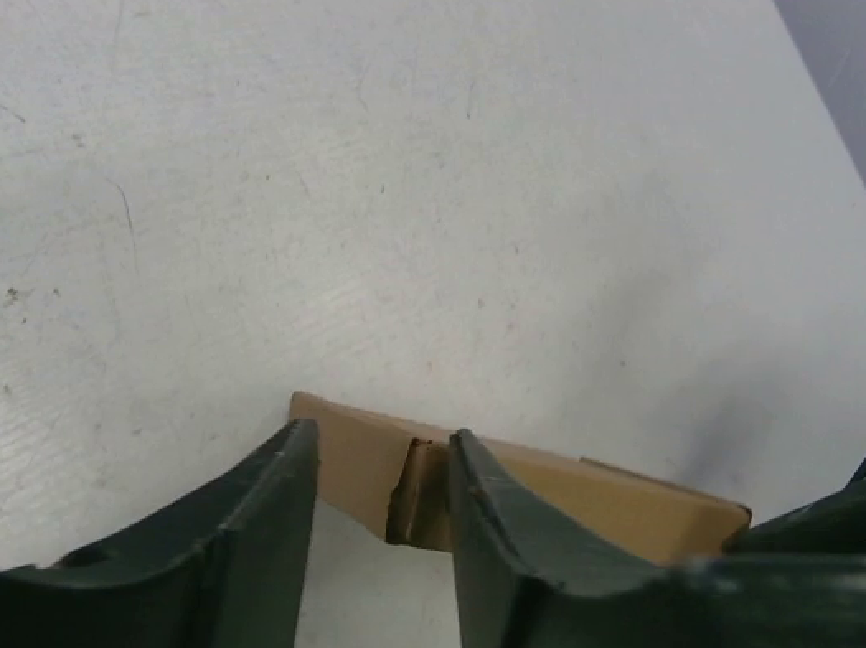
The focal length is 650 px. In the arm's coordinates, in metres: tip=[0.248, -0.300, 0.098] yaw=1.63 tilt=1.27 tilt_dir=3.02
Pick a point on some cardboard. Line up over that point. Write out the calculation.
Cardboard: at (381, 474)
Spot straight below the gripper: (263, 484)
Offset right in the picture ≈ 0.005 m
Offset up in the picture ≈ -0.006 m
Picture right, in the arm's axes = (cos(yaw), sin(yaw)) = (cos(1.63), sin(1.63)) = (-0.059, 0.998)
Picture up, in the arm's axes = (-sin(yaw), cos(yaw)) = (-0.998, -0.059)
Move = offset right * picture right + offset up * picture up = 0.005 * (-0.059, 0.998) + (-0.006) * (-0.998, -0.059) = (0.006, 0.005) m
Target = tip + move = (0.248, -0.300) + (0.006, 0.005) = (0.254, -0.295) m
Distance to move = sqrt(0.006^2 + 0.005^2) = 0.008 m
Lined up before moving (within 0.02 m)? 0.008 < 0.02, so yes
